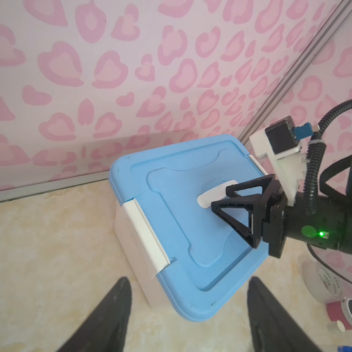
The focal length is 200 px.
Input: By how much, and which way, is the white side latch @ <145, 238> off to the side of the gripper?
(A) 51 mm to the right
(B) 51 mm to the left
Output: B
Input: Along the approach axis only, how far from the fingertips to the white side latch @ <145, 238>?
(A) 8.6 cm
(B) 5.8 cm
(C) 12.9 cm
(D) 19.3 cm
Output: C
